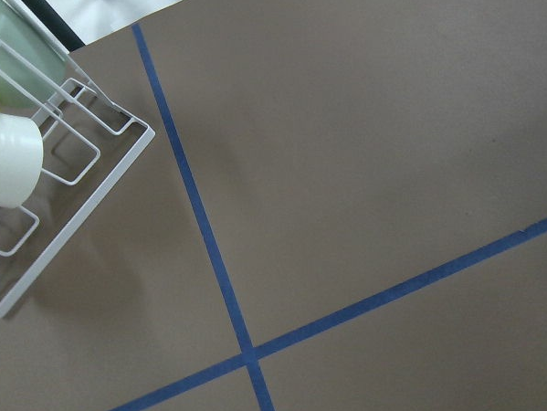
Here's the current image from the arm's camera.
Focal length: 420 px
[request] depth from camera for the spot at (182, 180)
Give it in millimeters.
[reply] 404
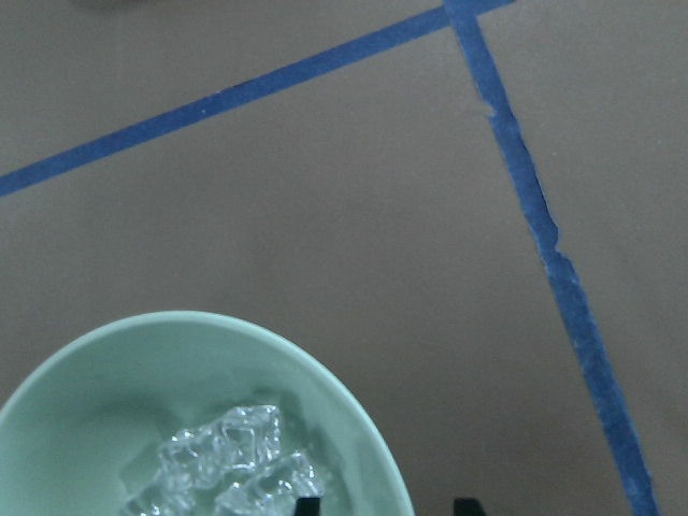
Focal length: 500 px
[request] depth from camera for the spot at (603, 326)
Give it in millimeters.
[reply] 172
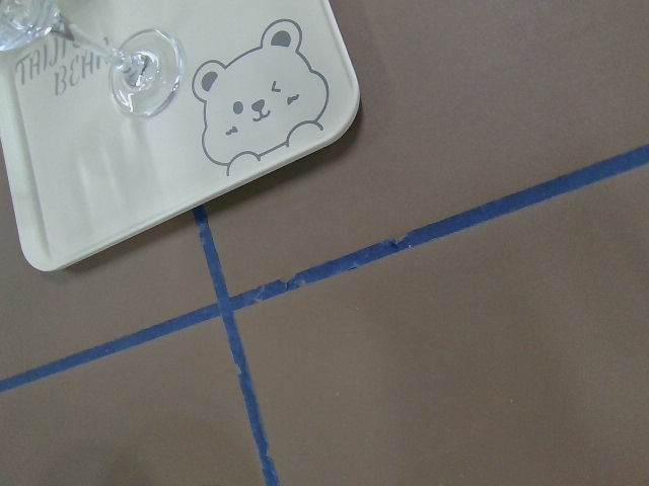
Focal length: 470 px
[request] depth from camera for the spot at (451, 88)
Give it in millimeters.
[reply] 289
